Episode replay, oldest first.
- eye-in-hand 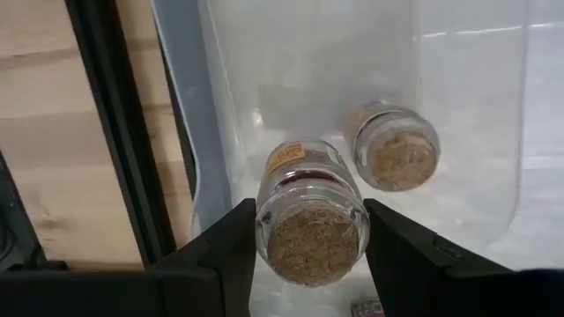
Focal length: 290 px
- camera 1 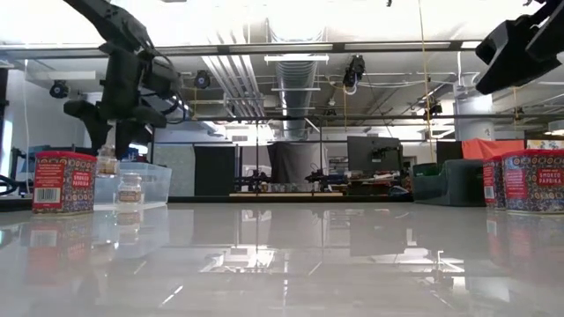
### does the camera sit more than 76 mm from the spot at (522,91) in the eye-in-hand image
Yes.

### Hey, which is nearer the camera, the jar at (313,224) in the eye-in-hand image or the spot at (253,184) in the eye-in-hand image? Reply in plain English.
Of the jar at (313,224) in the eye-in-hand image and the spot at (253,184) in the eye-in-hand image, the camera is closer to the jar at (313,224) in the eye-in-hand image.

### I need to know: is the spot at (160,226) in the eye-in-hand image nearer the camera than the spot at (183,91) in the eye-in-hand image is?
No.

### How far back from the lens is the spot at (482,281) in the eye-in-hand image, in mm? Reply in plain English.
The distance from the camera to the spot at (482,281) in the eye-in-hand image is 48 mm.

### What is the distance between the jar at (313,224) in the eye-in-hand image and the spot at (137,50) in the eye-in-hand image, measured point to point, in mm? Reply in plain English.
As the crow flies, the jar at (313,224) in the eye-in-hand image to the spot at (137,50) in the eye-in-hand image is 182 mm.

